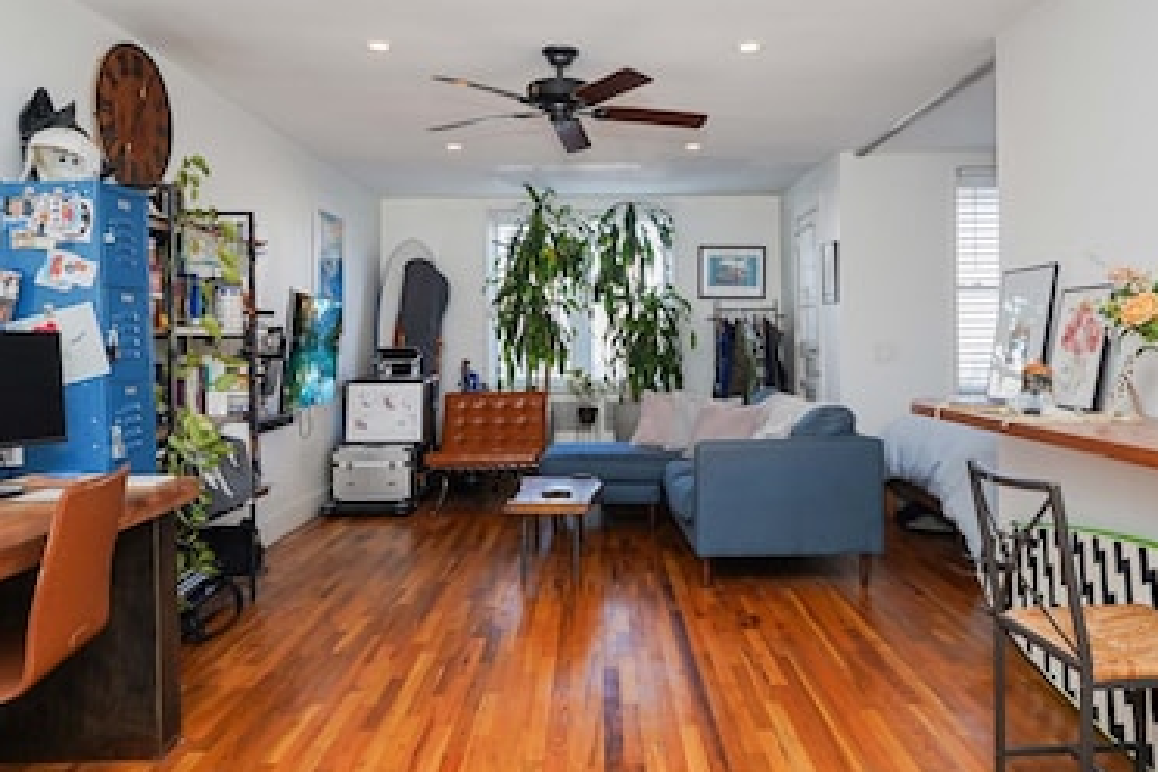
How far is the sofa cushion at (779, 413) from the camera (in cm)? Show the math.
Edge pixels: (756, 407), (815, 407)
Actual span ≈ 35.2 cm
Span in the image = 815 − 756 = 59 px
Focal length ≈ 880 px
Depth = focal length × actual span ÷ span in the image = 880 × 35.2 ÷ 59 = 525.0 cm
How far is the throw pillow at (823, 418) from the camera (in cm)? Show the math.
Edge pixels: (790, 429), (857, 425)
Actual span ≈ 34.2 cm
Span in the image = √((857 − 790)² + (429 − 425)²) = 67 px
Depth = focal length × actual span ÷ span in the image = 880 × 34.2 ÷ 67 = 449.2 cm
